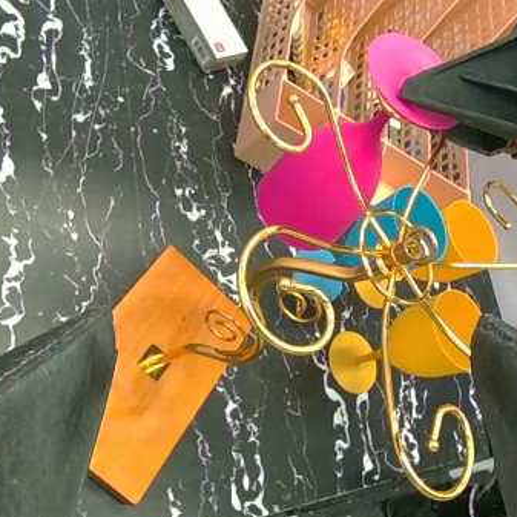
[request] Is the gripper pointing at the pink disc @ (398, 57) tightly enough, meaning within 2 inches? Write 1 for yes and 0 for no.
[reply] 0
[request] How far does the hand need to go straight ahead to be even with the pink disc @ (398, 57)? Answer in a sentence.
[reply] Moving straight along its axis, the tool tip reaches the level of the pink disc @ (398, 57) after 10.1 inches.
